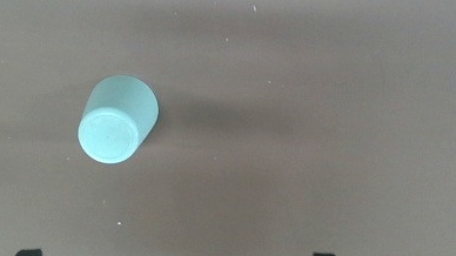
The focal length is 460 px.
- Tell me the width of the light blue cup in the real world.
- 2.5 in.
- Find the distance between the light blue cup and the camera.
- 16.4 in.
